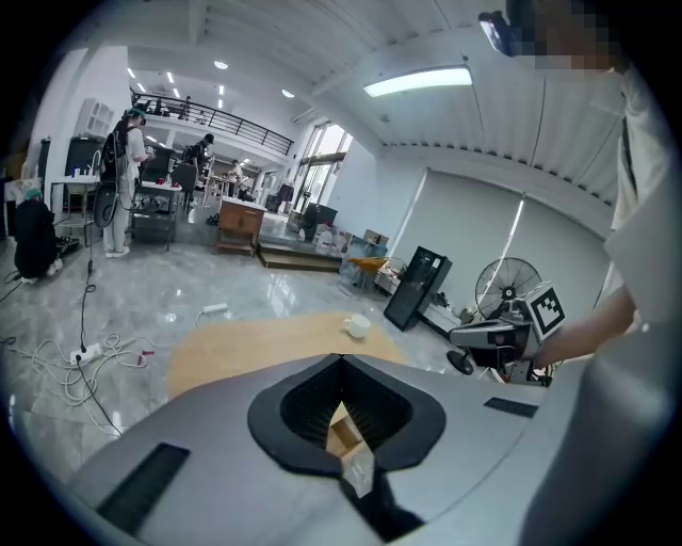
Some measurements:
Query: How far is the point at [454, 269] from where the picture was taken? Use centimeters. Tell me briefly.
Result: Roughly 253 centimeters from the viewpoint.
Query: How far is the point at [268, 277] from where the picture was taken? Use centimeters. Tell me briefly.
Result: Roughly 208 centimeters from the viewpoint.
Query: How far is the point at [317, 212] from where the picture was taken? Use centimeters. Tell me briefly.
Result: Roughly 381 centimeters from the viewpoint.
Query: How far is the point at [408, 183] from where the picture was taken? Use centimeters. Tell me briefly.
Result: Roughly 307 centimeters from the viewpoint.
